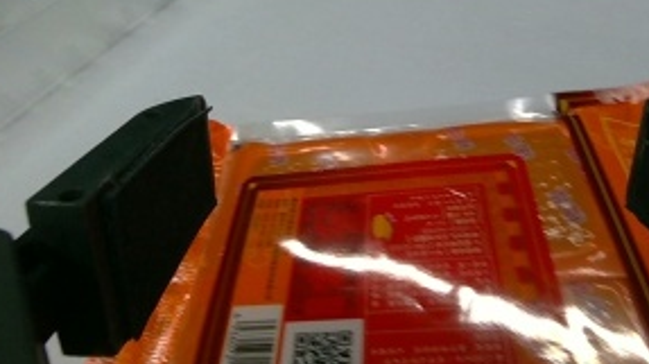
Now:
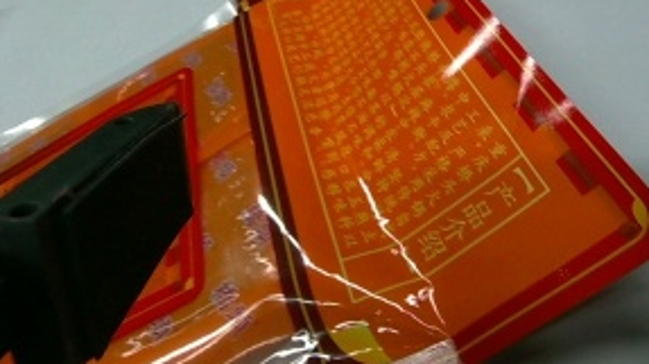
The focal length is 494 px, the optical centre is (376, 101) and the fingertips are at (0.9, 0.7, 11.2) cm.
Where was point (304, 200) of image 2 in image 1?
out of view
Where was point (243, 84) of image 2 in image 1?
[600, 212]
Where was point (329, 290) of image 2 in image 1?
out of view
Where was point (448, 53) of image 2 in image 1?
out of view
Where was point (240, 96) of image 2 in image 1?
[600, 225]
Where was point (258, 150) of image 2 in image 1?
[636, 304]
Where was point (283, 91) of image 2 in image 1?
out of view
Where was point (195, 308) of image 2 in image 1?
out of view
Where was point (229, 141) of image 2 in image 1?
[593, 274]
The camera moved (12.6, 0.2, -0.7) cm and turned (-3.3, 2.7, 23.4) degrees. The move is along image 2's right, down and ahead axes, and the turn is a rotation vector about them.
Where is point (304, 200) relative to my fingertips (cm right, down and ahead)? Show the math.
In image 1: out of view, so can't triangulate
Depth ≈ 14.3 cm
Right of the camera = (x - centre x) · depth / focal length = (304 - 376) · 14.3 / 494 = -2.1 cm
Down from the camera = (y - centre y) · depth / focal length = (200 - 101) · 14.3 / 494 = 2.9 cm
Offset = (right, down, depth) - fingertips = (-2.1, 2.9, 14.3) - (0.9, 0.7, 11.2) = (-3.0, 2.2, 3.1) cm
Between the fingers? no
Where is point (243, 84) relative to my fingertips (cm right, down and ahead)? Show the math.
In image 1: (600, 212)
Lens distortion: small
Corrected for the turn = (600, 212) rotated by (3.3, -2.7, -23.4) degrees = (591, 91)
Shift in x = 591 - 243 = 348 px
Pixels from centre = 591 - 376 = 215 px
Depth = (focal length · move right - pixels from centre · move ahead) / shift = (494 · 12.6 - 215 · (-0.7)) / 348 = (6224.4 - (-150.5)) / 348 = 6374.9 / 348 = 18.3 cm
Right of the camera = (x - centre x) · depth / focal length = (243 - 376) · 18.3 / 494 = -4.9 cm
Down from the camera = (y - centre y) · depth / focal length = (84 - 101) · 18.3 / 494 = -0.6 cm
Offset = (right, down, depth) - fingertips = (-4.9, -0.6, 18.3) - (0.9, 0.7, 11.2) = (-5.8, -1.3, 7.1) cm
Between the fingers? no
